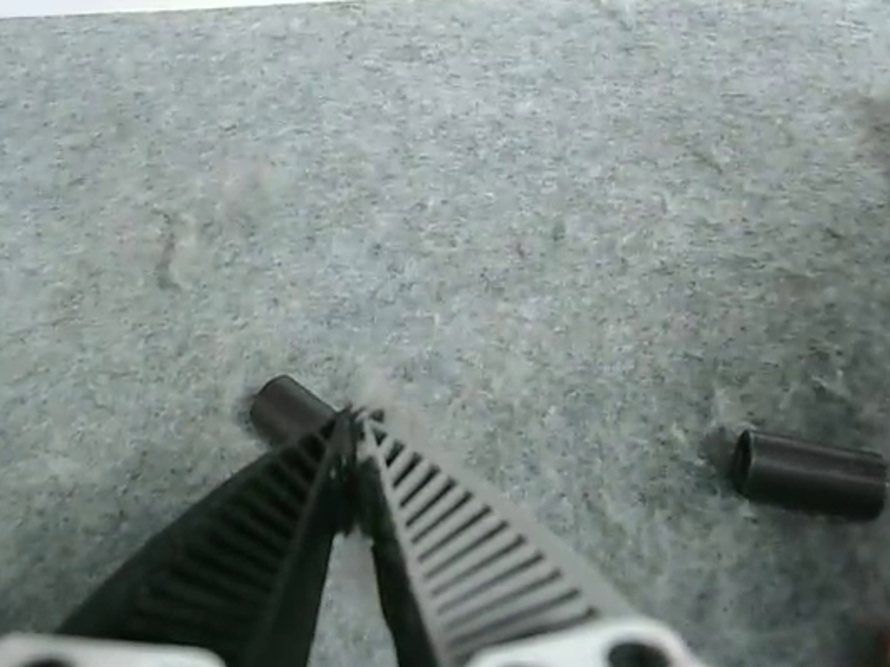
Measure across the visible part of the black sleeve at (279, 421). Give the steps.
Actual size: about 1.9 cm
Edges: (263, 438), (309, 392)
Size in the image = sqrt((309 - 263)^2 + (438 - 392)^2) = 65 px
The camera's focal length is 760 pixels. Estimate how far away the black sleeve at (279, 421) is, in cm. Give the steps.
Distance = focal length * actual size / size in the image = 760 * 1.9 / 65 = 22.2 cm
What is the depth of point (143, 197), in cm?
30.5
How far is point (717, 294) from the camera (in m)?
0.254
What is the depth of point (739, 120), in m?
0.323
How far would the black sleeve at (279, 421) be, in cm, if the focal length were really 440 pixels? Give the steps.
Distance = focal length * actual size / size in the image = 440 * 1.9 / 65 = 12.9 cm
